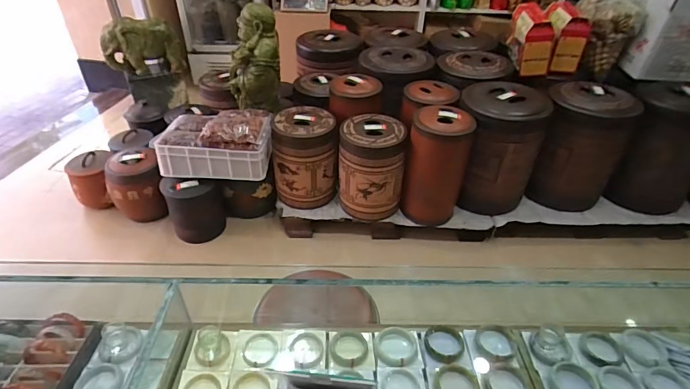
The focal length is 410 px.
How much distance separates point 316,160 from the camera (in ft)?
5.89

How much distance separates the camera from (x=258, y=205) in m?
2.02

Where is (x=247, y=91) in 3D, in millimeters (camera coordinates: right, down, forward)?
(-443, -469, 1842)

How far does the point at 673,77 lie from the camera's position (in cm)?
164.8

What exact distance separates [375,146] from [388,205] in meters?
0.32

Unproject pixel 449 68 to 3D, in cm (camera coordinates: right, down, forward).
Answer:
(49.4, -59.6, 192.7)

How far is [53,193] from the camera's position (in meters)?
2.23

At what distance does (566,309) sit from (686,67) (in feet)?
4.71

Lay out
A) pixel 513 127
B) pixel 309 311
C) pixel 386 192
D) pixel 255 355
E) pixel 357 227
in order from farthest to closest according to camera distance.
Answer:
pixel 357 227 → pixel 386 192 → pixel 513 127 → pixel 309 311 → pixel 255 355

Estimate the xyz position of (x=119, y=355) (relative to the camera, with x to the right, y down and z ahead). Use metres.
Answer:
(-0.385, 0.273, 0.688)

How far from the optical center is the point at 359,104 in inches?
75.53

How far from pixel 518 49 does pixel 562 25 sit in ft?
0.62

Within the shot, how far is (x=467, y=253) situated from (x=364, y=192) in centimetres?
60.9

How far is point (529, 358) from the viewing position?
0.71 metres

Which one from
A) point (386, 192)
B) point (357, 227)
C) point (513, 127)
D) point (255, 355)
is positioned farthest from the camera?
point (357, 227)

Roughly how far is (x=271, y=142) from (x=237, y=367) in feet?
4.23

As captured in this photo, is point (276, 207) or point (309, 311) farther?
point (276, 207)

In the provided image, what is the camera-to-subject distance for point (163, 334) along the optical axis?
0.71 meters

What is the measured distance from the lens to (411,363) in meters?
0.69

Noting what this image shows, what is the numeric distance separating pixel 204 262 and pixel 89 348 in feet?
3.93

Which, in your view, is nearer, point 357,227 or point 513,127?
point 513,127

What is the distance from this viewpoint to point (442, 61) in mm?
1997

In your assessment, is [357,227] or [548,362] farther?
[357,227]
